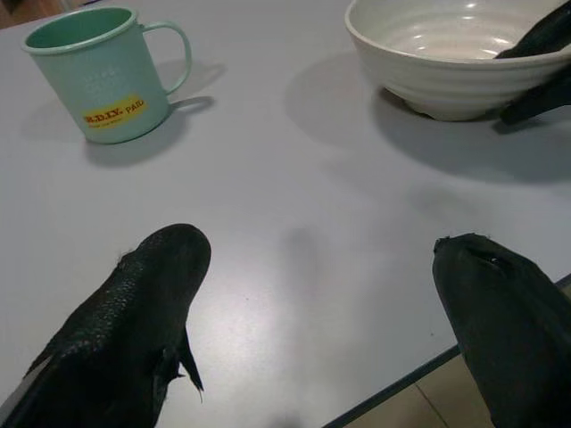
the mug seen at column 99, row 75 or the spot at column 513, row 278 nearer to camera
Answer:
spot at column 513, row 278
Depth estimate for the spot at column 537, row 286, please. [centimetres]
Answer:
6.7
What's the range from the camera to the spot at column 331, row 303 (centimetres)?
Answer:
19.0
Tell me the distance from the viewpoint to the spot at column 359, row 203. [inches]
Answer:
9.2
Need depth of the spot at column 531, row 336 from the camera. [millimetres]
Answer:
64
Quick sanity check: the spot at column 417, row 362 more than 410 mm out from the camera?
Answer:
no
